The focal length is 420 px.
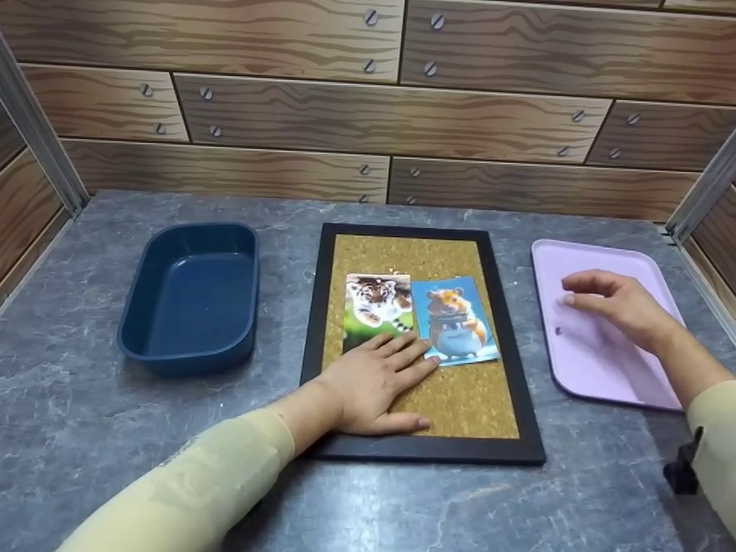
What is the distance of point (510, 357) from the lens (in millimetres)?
583

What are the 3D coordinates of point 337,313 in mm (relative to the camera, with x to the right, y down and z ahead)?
(-45, 56, 619)

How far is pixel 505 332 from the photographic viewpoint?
60.9 centimetres

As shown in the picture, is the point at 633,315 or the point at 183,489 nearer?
the point at 183,489

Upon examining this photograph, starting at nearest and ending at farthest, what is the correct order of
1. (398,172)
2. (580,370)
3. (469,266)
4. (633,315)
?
1. (633,315)
2. (580,370)
3. (469,266)
4. (398,172)

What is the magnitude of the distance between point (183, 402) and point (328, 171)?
17.87 inches

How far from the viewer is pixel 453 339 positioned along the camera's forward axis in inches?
23.69

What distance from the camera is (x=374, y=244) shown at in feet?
2.366

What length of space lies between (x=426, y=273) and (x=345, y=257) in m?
0.138

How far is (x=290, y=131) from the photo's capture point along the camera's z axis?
0.714 m

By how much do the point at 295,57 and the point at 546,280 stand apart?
20.97 inches

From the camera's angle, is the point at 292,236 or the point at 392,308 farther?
the point at 292,236

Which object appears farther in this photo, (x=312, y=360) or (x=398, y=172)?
(x=398, y=172)

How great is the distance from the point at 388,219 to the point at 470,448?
43.0cm

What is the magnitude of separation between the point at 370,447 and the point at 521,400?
20.4 centimetres

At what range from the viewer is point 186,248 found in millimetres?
658

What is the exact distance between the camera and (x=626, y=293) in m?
0.555

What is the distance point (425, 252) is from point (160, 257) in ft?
1.371

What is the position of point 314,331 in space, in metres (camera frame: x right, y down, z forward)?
(-0.075, 0.079, 0.595)

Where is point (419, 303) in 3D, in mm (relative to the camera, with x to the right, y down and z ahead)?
(79, 42, 641)

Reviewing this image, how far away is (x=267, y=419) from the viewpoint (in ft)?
1.360

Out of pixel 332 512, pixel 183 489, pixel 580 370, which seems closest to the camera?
pixel 183 489

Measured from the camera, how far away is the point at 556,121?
69.2 centimetres
